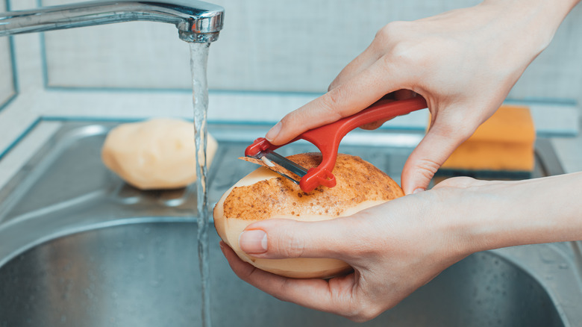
the peeled potato located at (301, 207) longest dimension = 0.103 m.
the peeled potato located at (301, 207)_width = 0.069 m.
camera-nearest of the yellow sponge located at (498, 145) and the red vegetable peeler located at (330, 142) = The red vegetable peeler.
3D distance between the peeled potato located at (301, 207) and the red vegetable peeler located at (330, 142) = 0.047 m.
camera-to-peeled potato located at (301, 207) distance = 0.468 m.
